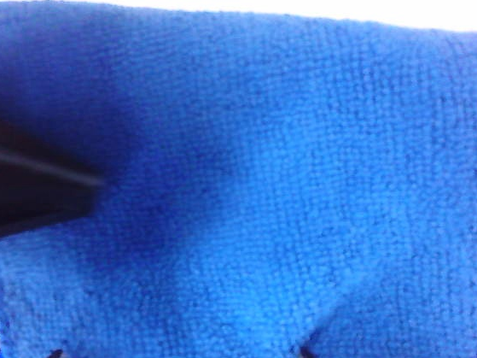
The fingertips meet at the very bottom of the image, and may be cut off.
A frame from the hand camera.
| required lateral move for the fuzzy blue rag | right |
| jaw tips to the fuzzy blue rag forward along the gripper's pointing direction | 26 mm |
| Camera frame vertical offset sign from the tool axis for the fuzzy blue rag | up |
